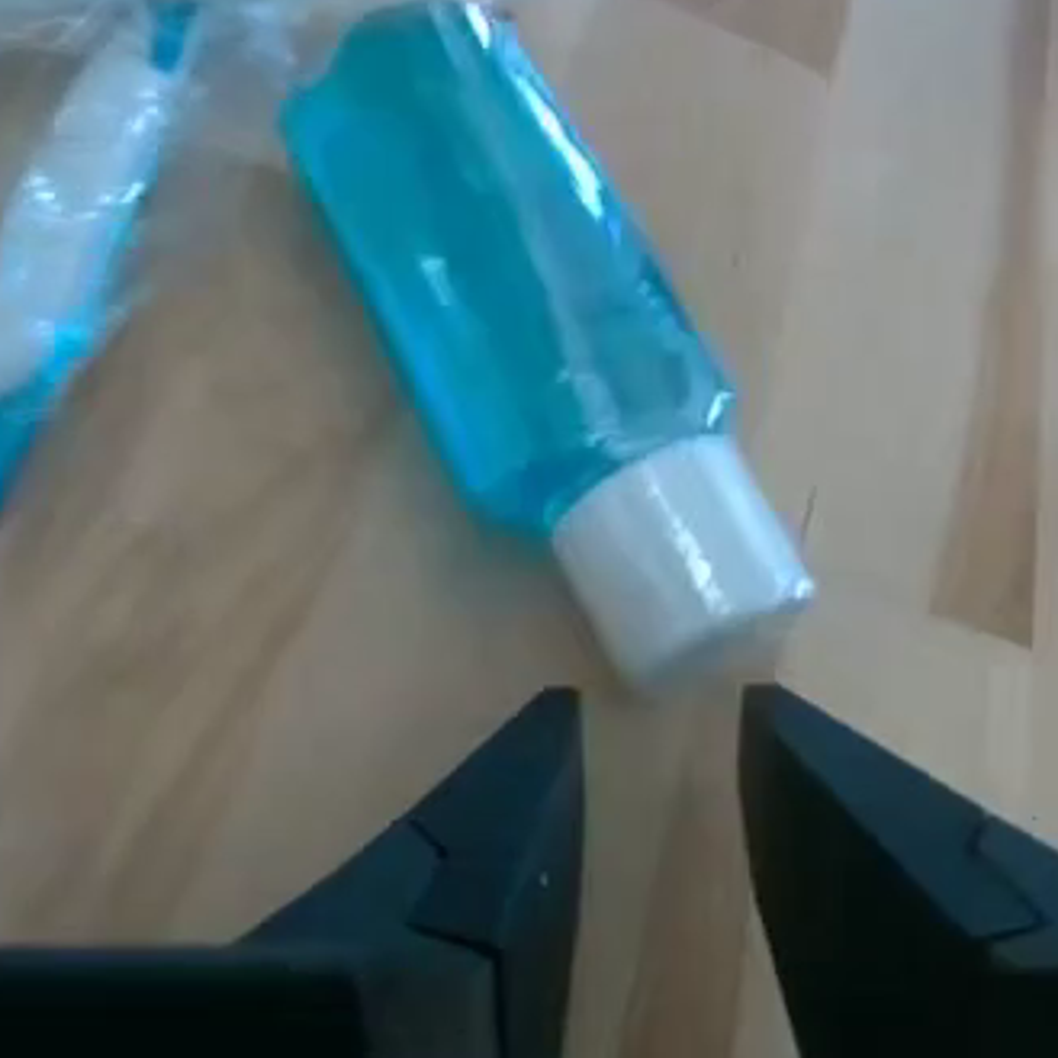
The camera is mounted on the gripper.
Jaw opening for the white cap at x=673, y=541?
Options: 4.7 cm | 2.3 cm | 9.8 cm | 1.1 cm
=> 2.3 cm
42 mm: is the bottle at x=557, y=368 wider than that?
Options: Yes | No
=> No
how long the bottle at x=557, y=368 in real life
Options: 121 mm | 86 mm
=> 86 mm
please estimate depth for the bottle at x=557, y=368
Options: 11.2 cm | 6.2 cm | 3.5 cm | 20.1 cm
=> 11.2 cm
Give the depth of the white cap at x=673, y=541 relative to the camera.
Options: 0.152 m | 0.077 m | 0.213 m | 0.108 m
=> 0.108 m
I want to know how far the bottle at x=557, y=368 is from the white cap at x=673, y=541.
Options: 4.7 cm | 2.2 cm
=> 2.2 cm
